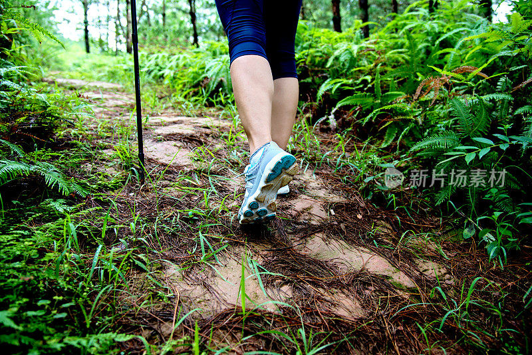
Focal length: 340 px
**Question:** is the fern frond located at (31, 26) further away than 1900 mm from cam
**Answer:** No.

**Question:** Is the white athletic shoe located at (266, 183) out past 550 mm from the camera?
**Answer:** Yes.

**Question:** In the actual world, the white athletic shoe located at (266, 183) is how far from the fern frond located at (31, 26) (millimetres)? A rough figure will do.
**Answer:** 983

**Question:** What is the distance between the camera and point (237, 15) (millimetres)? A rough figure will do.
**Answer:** 1029

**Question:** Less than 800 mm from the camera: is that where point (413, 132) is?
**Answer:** No.

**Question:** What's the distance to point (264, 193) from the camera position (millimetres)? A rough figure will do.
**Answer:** 959

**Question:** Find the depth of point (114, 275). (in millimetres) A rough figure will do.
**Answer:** 869

